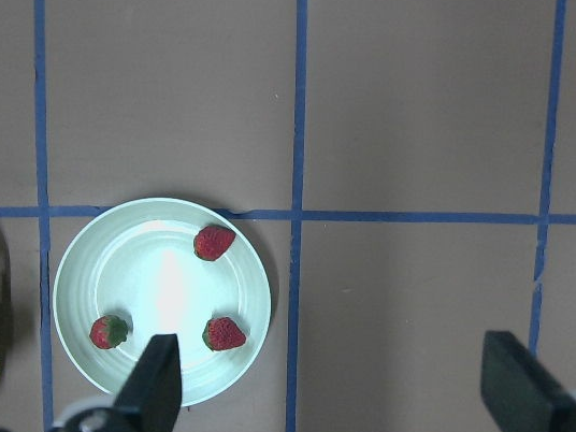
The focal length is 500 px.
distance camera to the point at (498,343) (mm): 133
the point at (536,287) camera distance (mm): 489
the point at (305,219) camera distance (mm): 480
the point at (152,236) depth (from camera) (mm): 474
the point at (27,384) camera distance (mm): 490
